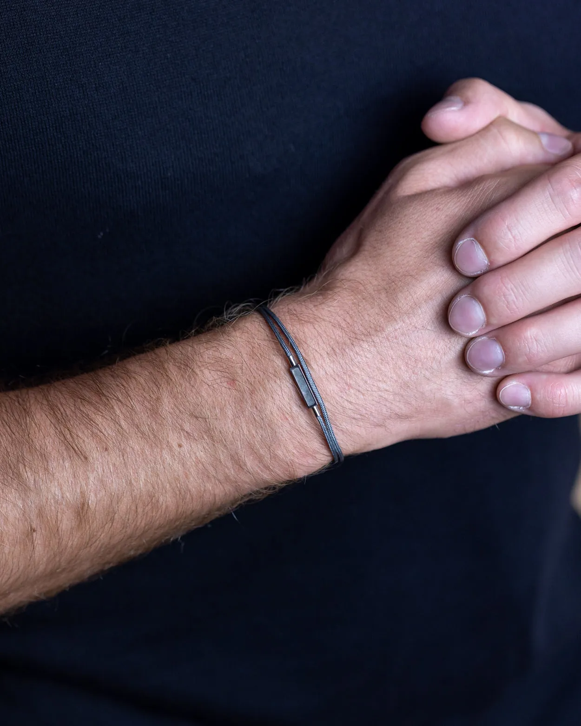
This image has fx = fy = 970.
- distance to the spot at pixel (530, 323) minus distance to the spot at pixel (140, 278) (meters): -0.053
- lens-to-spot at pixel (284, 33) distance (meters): 0.373
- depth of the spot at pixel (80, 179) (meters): 0.365
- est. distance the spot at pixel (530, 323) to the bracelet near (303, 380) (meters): 0.083
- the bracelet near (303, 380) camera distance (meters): 0.349
